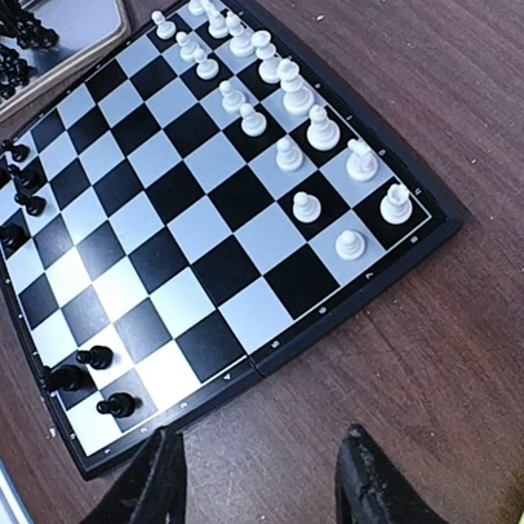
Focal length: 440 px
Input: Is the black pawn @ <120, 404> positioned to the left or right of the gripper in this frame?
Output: left
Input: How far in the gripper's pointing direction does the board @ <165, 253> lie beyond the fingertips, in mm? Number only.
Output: 170
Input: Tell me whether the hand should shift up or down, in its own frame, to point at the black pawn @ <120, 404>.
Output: down
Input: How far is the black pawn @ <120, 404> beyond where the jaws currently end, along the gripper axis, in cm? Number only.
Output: 10.7
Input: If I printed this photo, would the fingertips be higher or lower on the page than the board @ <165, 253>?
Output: lower
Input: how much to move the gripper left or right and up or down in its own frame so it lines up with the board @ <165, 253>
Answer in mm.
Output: left 55, down 43
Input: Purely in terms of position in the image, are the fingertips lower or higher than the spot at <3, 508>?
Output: higher
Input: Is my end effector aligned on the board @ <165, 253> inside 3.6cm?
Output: no
